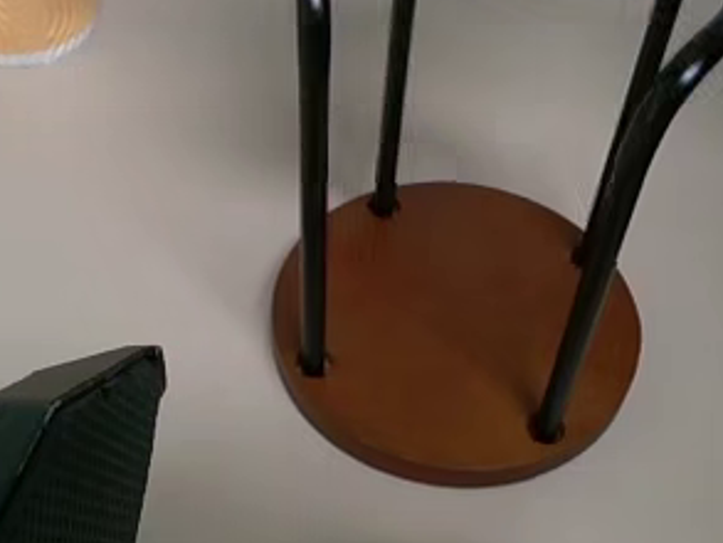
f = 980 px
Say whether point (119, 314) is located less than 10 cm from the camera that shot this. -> no
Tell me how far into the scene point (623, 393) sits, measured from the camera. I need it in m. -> 0.259 m
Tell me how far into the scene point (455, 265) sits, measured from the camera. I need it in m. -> 0.288 m
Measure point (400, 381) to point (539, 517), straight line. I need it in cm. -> 5.0 cm
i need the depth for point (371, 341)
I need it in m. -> 0.268 m
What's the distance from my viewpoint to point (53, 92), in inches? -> 13.5 in
